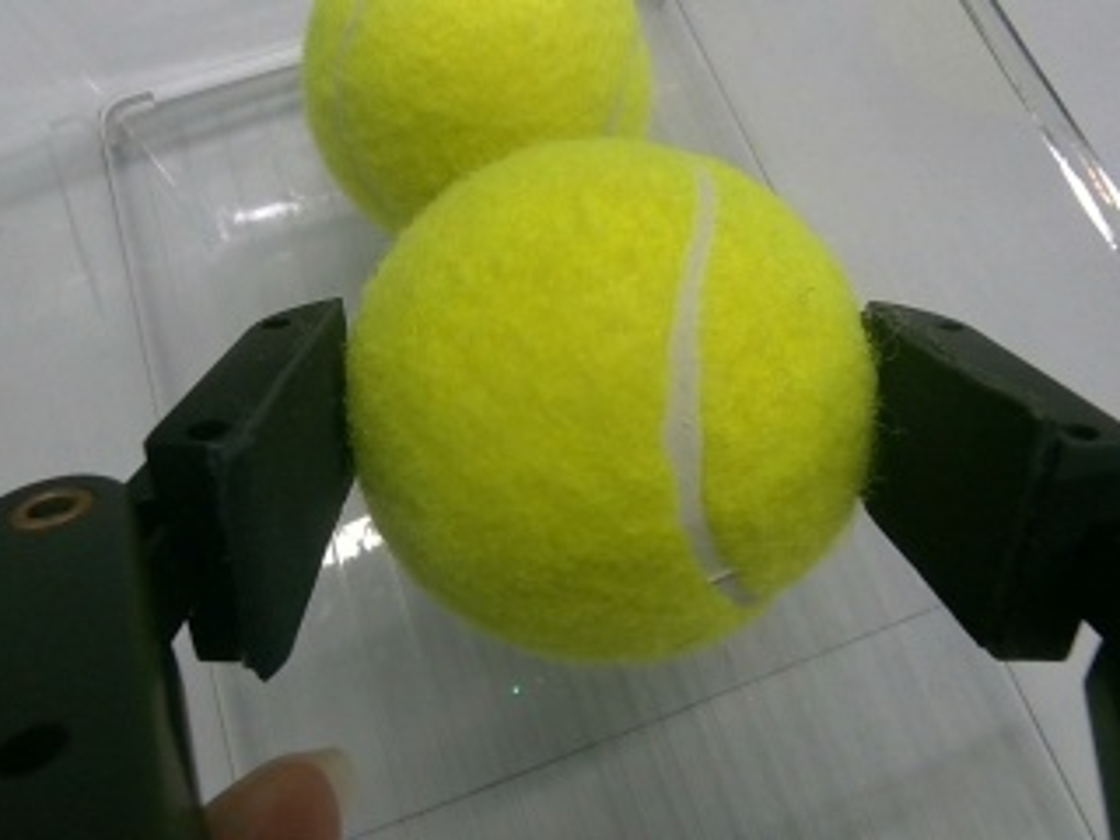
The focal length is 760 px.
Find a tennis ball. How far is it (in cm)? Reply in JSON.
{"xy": [610, 376], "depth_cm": 8.4}
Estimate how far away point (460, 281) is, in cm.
8.9
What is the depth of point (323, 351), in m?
0.097
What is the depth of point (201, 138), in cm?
19.0
